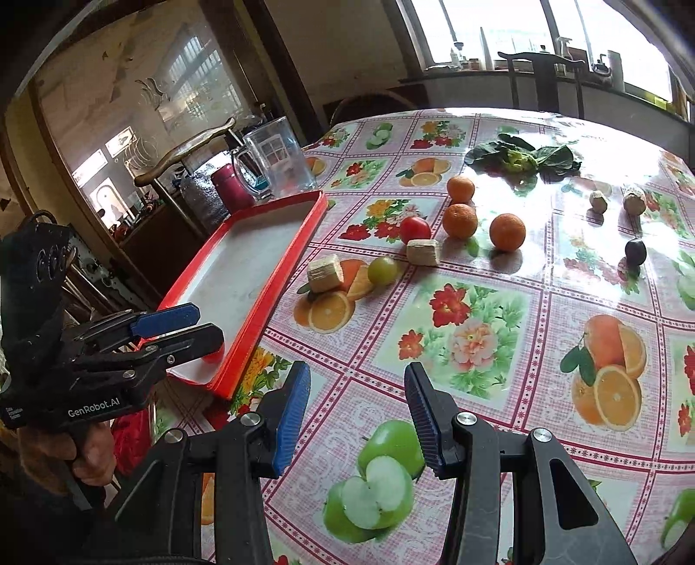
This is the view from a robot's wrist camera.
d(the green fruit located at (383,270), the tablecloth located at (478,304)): 8.4 cm
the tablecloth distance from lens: 19.4 cm
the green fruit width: 2.6 cm
